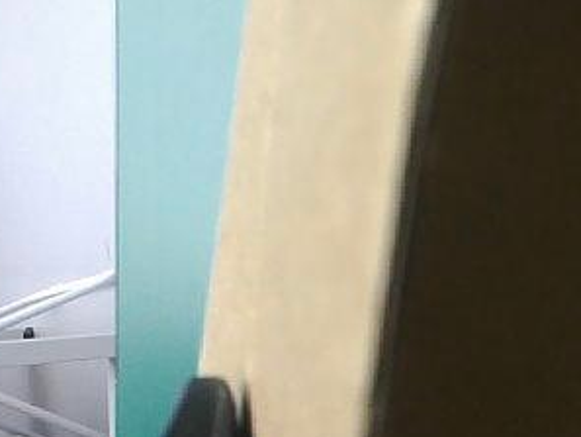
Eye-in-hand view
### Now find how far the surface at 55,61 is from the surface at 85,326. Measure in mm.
~737 mm

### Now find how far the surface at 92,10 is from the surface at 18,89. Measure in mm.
~487 mm

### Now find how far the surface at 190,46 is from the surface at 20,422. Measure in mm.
~2233 mm

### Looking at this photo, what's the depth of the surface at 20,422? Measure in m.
~2.515 m

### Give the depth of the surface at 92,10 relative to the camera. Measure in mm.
~2338 mm

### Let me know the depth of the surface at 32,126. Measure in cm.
~263.2 cm

